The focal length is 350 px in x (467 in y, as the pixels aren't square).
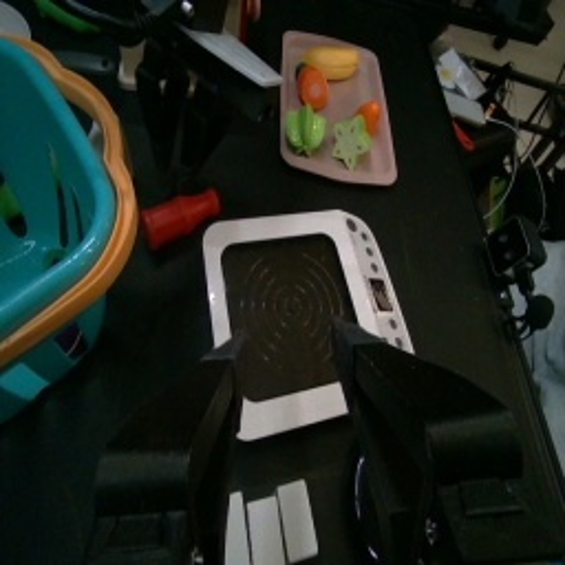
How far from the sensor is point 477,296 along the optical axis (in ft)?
1.359

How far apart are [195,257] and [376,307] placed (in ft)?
0.624

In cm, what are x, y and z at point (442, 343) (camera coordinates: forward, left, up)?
(38.0, -17.5, -4.8)

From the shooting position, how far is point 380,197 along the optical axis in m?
0.447

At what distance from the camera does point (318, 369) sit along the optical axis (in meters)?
0.310

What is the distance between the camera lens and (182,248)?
364 mm

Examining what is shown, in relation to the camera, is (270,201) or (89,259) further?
(270,201)

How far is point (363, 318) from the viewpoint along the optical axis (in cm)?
33.3

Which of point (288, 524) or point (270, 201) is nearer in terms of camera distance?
point (288, 524)

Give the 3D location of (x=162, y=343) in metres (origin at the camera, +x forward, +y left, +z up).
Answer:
(0.323, 0.113, -0.041)

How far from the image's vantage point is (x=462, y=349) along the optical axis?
38.2 centimetres

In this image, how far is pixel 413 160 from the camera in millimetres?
487

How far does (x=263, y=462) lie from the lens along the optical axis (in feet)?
0.975

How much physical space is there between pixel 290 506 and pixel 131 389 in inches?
6.15

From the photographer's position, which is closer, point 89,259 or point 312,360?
point 89,259

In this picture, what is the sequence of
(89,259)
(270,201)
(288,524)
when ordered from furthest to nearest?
(270,201) > (288,524) > (89,259)

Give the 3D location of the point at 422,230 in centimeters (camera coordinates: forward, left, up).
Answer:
(43.8, -17.6, 5.2)

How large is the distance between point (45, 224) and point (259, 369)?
231 millimetres

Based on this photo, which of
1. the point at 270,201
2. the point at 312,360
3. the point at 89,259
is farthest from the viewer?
the point at 270,201

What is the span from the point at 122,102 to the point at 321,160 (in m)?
0.256

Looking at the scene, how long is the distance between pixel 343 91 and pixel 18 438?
495mm

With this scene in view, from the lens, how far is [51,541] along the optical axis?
0.828 ft

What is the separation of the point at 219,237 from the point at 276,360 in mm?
109
